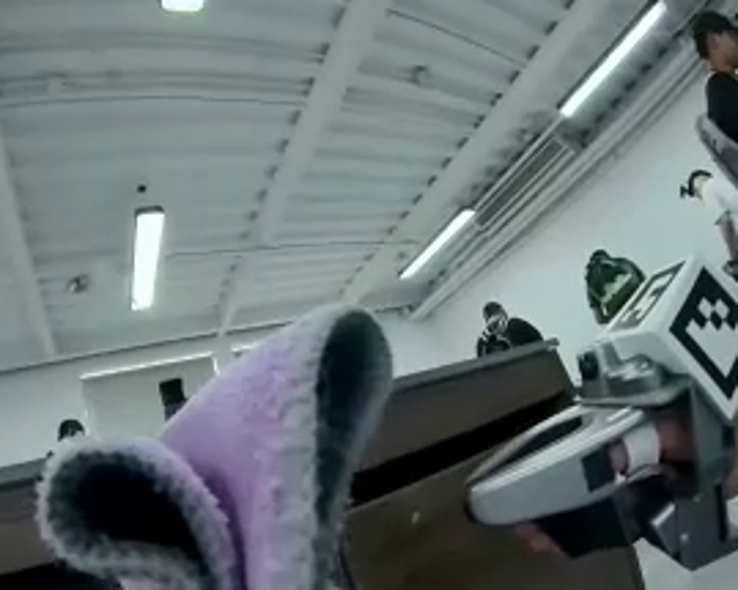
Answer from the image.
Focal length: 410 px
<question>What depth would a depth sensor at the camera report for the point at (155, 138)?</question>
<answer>I'd say 2.36 m.</answer>
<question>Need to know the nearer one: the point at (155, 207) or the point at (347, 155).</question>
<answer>The point at (155, 207), I think.</answer>
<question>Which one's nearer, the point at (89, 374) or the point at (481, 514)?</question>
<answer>The point at (481, 514) sits closer.</answer>
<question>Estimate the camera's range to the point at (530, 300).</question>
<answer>Estimated at 5.28 m.</answer>
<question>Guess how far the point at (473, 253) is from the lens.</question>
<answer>Estimated at 5.54 m.</answer>
